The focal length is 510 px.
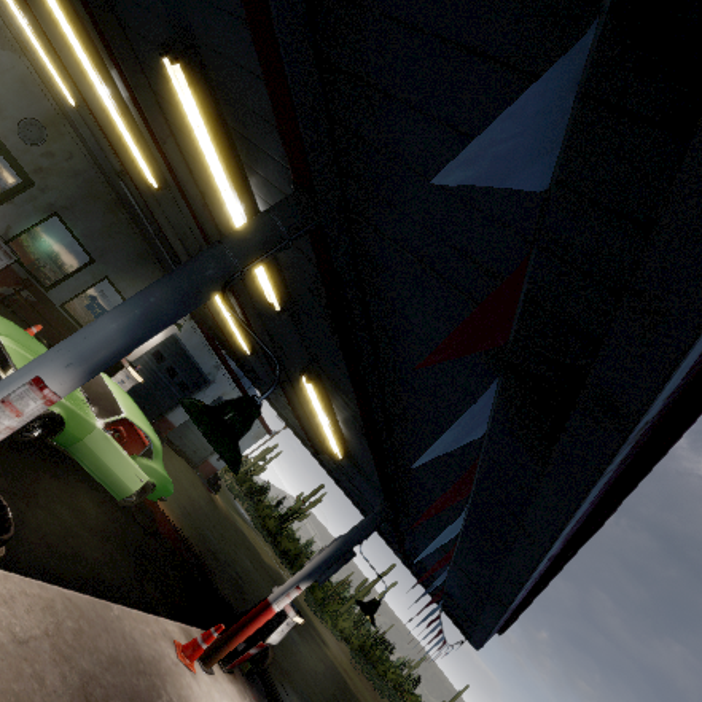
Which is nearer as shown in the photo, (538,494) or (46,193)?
(538,494)

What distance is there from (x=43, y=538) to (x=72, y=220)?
32.3 ft

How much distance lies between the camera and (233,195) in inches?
201

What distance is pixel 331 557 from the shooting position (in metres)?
8.12

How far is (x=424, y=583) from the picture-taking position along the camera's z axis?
1103cm

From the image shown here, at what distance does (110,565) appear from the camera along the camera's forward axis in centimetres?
760

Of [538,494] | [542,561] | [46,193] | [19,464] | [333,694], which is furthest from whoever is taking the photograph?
[333,694]

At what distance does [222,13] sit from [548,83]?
124 inches

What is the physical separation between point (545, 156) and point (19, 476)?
26.6ft

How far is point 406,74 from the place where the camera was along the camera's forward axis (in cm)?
235

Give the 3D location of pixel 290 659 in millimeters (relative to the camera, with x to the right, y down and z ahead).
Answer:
(-1821, 9333, 14428)

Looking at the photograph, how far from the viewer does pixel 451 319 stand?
3.31m

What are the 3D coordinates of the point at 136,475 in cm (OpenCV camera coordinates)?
(-395, 231, 907)

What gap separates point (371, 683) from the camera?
36.8 metres

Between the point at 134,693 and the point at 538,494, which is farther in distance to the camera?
the point at 134,693

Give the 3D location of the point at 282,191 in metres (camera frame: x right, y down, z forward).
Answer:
(-0.58, -1.31, 4.44)

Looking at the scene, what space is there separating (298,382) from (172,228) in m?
4.43

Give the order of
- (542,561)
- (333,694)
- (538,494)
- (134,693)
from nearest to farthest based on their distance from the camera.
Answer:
(538,494), (542,561), (134,693), (333,694)

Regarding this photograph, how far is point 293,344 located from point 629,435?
6.32 m

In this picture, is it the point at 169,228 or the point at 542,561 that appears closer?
the point at 542,561

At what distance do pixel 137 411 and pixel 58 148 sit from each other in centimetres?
698

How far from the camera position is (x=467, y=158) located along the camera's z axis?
98 cm

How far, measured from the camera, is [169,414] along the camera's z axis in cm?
2127
